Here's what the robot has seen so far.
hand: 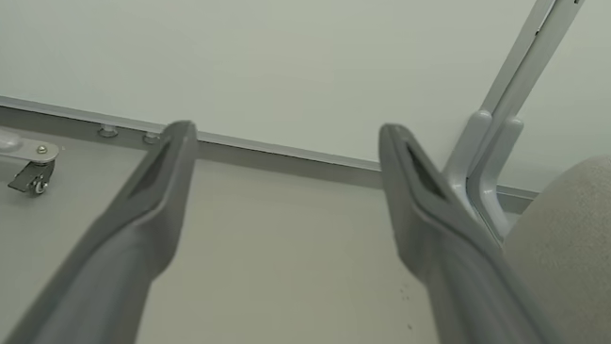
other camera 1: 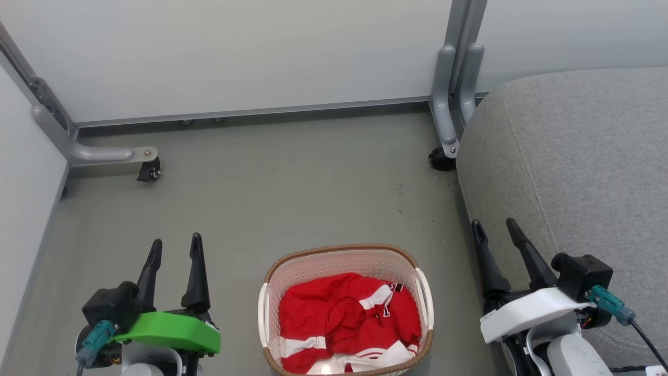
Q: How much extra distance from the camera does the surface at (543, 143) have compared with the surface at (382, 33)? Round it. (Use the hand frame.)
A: 0.17 m
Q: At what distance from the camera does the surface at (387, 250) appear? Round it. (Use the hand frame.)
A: 0.85 m
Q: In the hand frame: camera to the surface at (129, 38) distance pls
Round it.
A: 0.71 m
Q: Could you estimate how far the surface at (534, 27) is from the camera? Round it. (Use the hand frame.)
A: 0.78 m
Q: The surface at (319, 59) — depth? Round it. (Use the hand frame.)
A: 0.77 m
